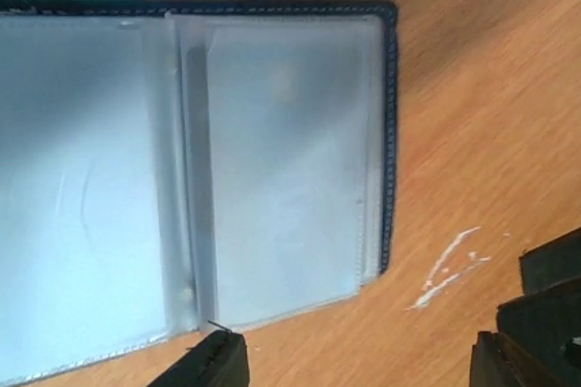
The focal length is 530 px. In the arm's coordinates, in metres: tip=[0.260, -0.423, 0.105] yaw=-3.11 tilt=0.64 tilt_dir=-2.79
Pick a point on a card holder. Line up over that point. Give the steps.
Card holder: pixel (152, 170)
Where the gripper would land: (210, 230)
Offset right in the image ≈ -0.014 m
Offset up in the image ≈ 0.019 m
Image right, in the arm's axes = (cos(yaw), sin(yaw)) = (cos(-3.11), sin(-3.11)) = (-1.000, -0.032)
Image up, in the arm's axes = (-sin(yaw), cos(yaw)) = (0.032, -1.000)
Move = offset right × image right + offset up × image up = -0.014 × (-1.000, -0.032) + 0.019 × (0.032, -1.000) = (0.015, -0.019) m
New position = tip + move = (0.260, -0.423) + (0.015, -0.019) = (0.275, -0.442) m
Distance to move = √(0.015² + (-0.019)²) = 0.024 m
Already lined up (within 0.02 m)? 0.024 ≥ 0.02, so no
